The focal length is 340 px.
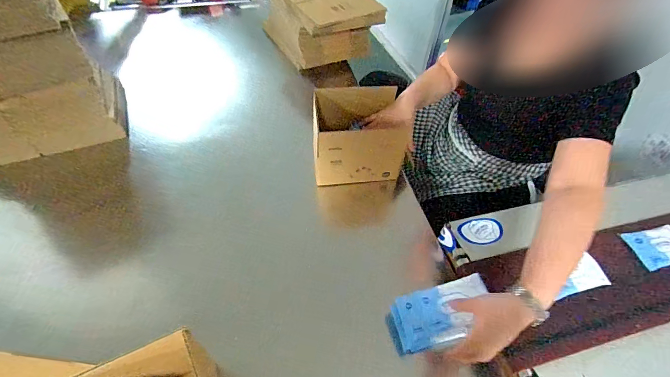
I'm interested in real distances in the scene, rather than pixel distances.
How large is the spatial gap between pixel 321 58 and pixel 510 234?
99.6 cm

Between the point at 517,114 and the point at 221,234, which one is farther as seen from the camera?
the point at 221,234

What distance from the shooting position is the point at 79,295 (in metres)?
1.167

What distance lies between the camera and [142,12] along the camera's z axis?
1.748m

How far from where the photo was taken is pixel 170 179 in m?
1.303

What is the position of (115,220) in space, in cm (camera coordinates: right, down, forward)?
(-79.1, 11.4, 121.7)

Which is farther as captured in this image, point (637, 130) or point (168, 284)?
point (637, 130)

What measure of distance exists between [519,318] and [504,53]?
0.765 meters

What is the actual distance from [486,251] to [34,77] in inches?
52.88

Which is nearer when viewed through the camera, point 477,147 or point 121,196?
point 477,147

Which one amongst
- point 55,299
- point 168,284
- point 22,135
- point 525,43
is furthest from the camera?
point 168,284

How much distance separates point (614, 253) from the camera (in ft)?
2.843

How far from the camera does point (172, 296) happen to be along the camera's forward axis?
136.5 centimetres

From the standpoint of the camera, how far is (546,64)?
90.3cm

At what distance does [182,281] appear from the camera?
4.562ft

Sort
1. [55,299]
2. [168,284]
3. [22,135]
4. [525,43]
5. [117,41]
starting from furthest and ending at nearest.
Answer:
[117,41]
[168,284]
[55,299]
[22,135]
[525,43]

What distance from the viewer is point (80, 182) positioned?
112.6cm

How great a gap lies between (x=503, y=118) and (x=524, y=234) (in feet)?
1.390

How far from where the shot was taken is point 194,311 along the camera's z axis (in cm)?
140.4

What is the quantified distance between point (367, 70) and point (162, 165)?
2.965ft

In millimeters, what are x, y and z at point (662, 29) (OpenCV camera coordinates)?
(1463, -708, 1503)

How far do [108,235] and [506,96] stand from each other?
1.432 m

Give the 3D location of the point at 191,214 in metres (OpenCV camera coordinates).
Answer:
(-0.592, 0.107, 1.394)
